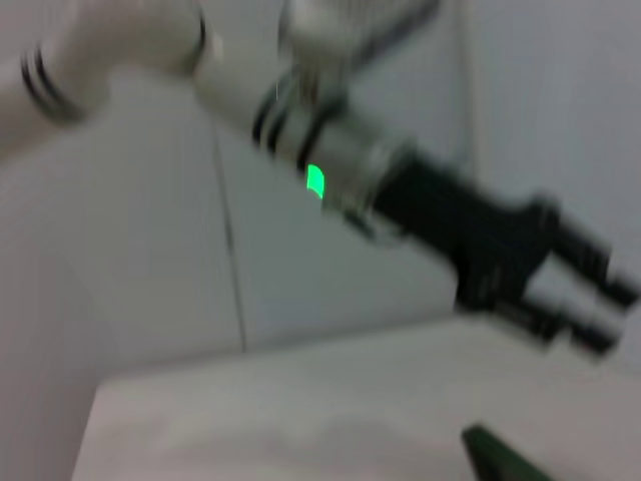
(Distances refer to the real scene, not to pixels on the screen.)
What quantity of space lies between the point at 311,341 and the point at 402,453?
0.333m

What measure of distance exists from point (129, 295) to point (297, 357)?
247 millimetres

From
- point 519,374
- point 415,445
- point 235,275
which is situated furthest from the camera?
point 235,275

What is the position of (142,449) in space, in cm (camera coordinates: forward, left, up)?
(63.5, 19.2, -21.5)

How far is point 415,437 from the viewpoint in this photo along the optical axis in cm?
59.4

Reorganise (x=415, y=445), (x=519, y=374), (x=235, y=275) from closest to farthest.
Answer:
(x=415, y=445)
(x=519, y=374)
(x=235, y=275)

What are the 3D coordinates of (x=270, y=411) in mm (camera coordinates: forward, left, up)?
(675, 62, -188)

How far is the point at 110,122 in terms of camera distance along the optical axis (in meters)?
0.792

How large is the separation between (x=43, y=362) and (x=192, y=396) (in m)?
0.250

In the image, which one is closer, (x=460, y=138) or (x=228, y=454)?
(x=228, y=454)

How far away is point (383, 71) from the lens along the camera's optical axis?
0.858 metres

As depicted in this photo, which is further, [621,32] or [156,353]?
[156,353]

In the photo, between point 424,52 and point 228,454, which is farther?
point 424,52

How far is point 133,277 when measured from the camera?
2.739ft

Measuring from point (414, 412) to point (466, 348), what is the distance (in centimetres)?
18.1

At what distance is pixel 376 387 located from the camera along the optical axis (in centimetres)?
70.6

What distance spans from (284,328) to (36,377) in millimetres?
349

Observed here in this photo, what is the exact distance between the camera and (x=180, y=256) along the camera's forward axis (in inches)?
33.01

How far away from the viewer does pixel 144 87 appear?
79.0 centimetres

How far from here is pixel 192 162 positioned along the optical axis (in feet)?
2.662

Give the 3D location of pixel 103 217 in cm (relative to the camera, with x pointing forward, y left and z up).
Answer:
(81.0, 29.7, 3.2)

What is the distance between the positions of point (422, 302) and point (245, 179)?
1.060 feet

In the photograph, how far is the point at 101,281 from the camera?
82.7cm
